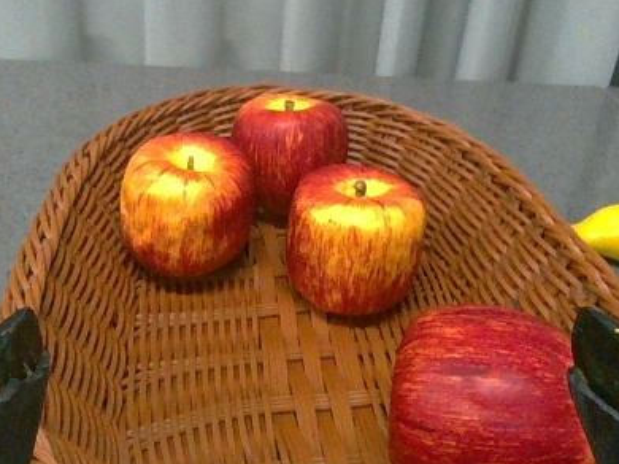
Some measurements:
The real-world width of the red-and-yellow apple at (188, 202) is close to 0.065 metres.
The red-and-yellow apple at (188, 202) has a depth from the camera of 0.293 metres.
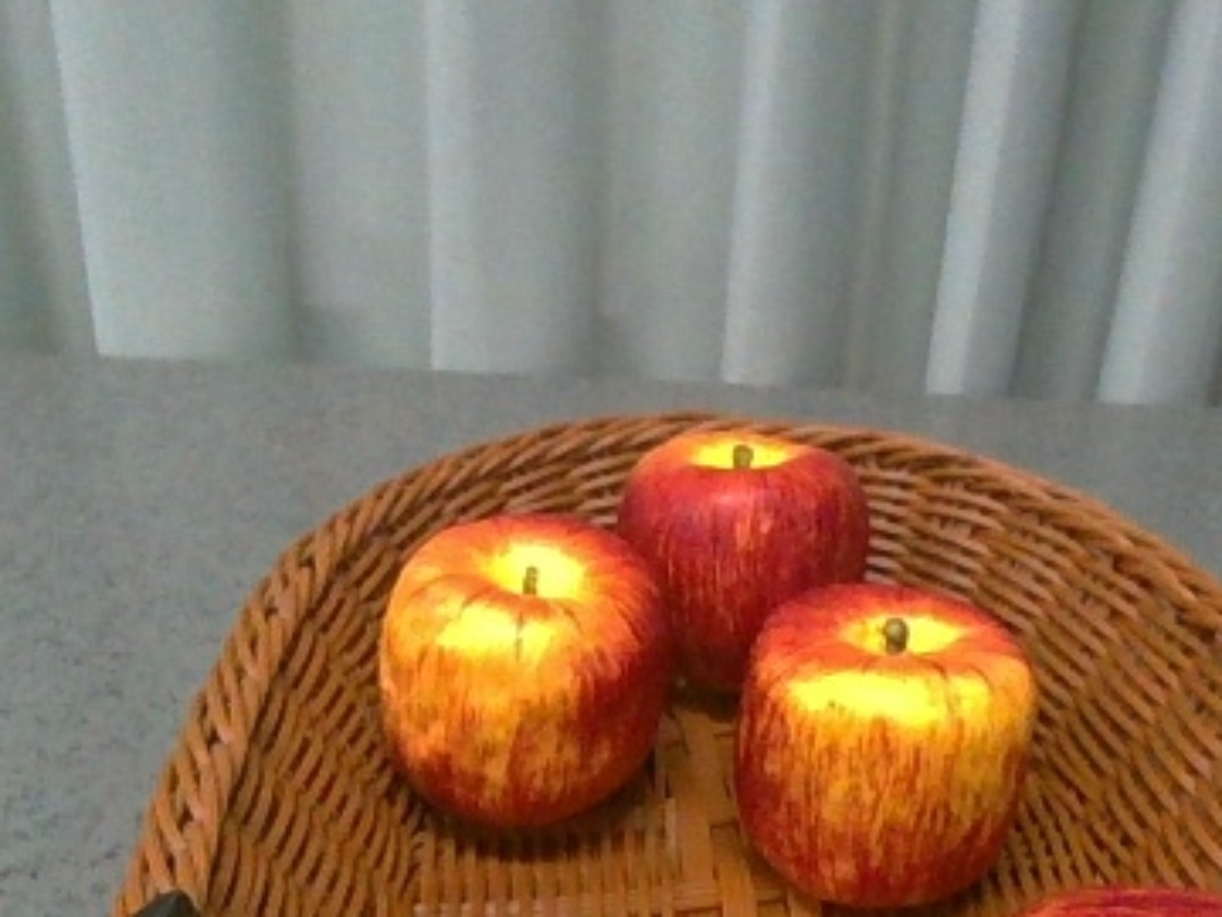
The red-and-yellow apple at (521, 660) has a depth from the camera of 0.292 metres.
